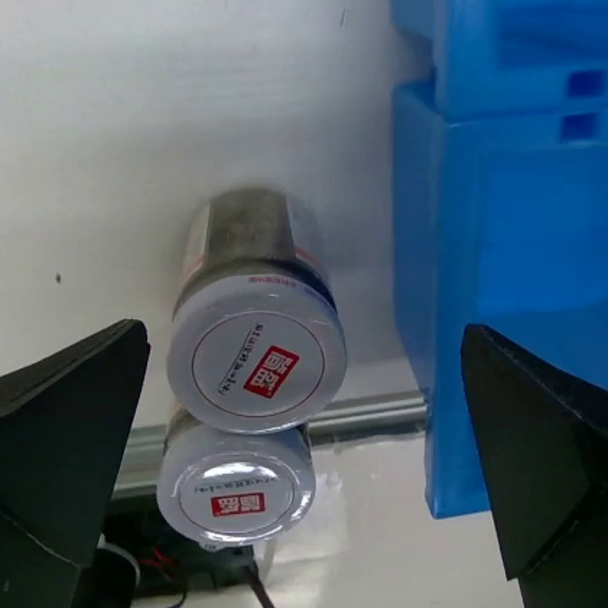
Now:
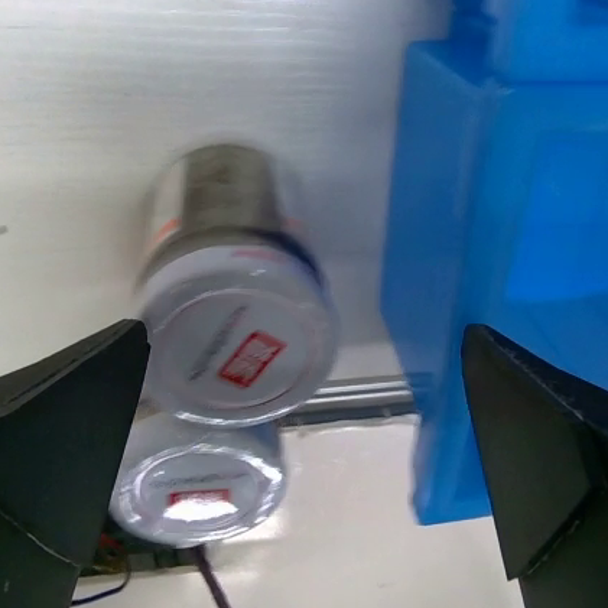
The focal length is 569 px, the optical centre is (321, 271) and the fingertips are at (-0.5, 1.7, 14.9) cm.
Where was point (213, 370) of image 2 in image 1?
[239, 383]
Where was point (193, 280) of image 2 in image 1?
[217, 305]
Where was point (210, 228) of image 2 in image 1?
[231, 261]
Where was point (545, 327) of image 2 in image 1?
[553, 335]
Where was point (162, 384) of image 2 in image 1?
[198, 398]
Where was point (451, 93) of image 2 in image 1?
[424, 128]
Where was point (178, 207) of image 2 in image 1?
[204, 245]
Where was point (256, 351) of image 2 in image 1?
[274, 365]
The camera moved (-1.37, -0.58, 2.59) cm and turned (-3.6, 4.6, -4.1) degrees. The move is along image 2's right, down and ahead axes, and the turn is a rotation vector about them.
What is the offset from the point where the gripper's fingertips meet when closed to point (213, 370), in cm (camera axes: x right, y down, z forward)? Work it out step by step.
Match in image 1: (239, 383)
Lens distortion: small
Corrected for the turn = (239, 383) rotated by (3.6, -4.6, 4.1) degrees = (186, 340)
Parallax in y = 340 - 370 = -30 px
Pixels from centre = 340 - 271 = 69 px
Depth = (focal length · move down - pixels from centre · move ahead) / parallax = (569 · (-0.58) - 69 · 2.59) / (-30) = (-330.02 - 178.71) / (-30) = -508.73 / (-30) = 17.0 cm
Right of the camera = (x - centre x) · depth / focal length = (213 - 321) · 17.0 / 569 = -3.2 cm
Down from the camera = (y - centre y) · depth / focal length = (370 - 271) · 17.0 / 569 = 3.0 cm
Offset = (right, down, depth) - fingertips = (-3.2, 3.0, 17.0) - (-0.5, 1.7, 14.9) = (-2.7, 1.3, 2.1) cm
Between the fingers? no
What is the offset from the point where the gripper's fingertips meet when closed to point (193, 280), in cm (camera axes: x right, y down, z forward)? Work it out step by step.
Match in image 1: (217, 305)
Lens distortion: small
Corrected for the turn = (217, 305) rotated by (3.6, -4.6, 4.1) degrees = (168, 260)
Parallax in x = 168 - 193 = -25 px
Pixels from centre = 168 - 321 = -153 px
Depth = (focal length · move right - pixels from centre · move ahead) / parallax = (569 · (-1.37) - (-153) · 2.59) / (-25) = (-779.53 - (-396.27)) / (-25) = -383.26 / (-25) = 15.3 cm
Right of the camera = (x - centre x) · depth / focal length = (193 - 321) · 15.3 / 569 = -3.4 cm
Down from the camera = (y - centre y) · depth / focal length = (280 - 271) · 15.3 / 569 = 0.2 cm
Offset = (right, down, depth) - fingertips = (-3.4, 0.2, 15.3) - (-0.5, 1.7, 14.9) = (-2.9, -1.5, 0.4) cm
Between the fingers? maybe
